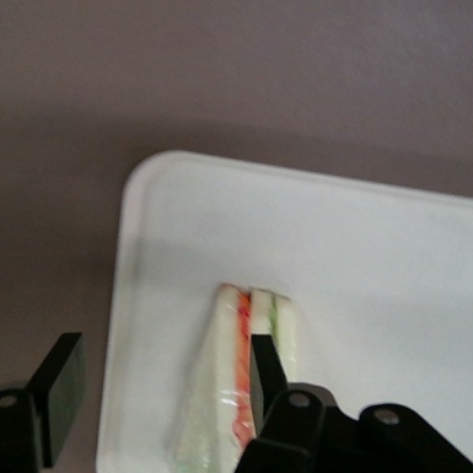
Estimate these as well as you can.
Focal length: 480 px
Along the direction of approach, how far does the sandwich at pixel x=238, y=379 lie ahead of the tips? 5.0 inches
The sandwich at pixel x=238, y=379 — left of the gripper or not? no
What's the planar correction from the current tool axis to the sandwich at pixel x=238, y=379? 1.4 inches to the right / 3.3 inches down
